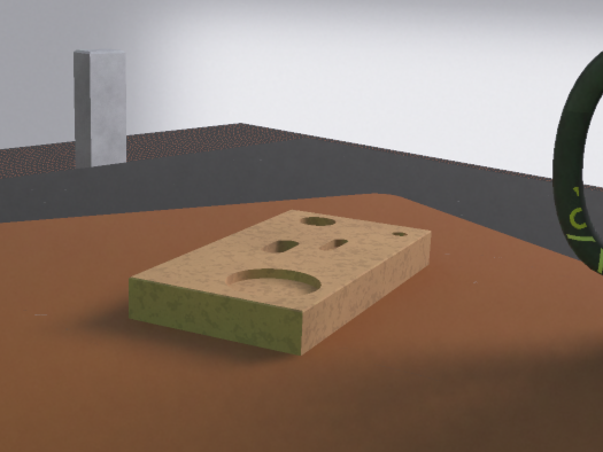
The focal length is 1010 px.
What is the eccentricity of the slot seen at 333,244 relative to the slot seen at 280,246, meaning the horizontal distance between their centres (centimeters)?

2.2 centimetres

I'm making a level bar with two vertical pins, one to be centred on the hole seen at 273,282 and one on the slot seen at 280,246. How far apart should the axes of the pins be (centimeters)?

4.7 centimetres

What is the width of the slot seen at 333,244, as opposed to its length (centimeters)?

0.6 centimetres

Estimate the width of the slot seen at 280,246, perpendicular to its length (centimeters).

1.0 centimetres

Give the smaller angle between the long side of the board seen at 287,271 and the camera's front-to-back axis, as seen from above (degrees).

25 deg

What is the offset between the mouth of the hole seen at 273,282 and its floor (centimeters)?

0.4 centimetres

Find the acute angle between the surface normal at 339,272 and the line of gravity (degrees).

0 deg

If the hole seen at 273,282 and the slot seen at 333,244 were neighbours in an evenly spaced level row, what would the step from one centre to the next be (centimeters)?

5.8 centimetres

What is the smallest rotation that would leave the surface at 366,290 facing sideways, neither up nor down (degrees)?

0 deg

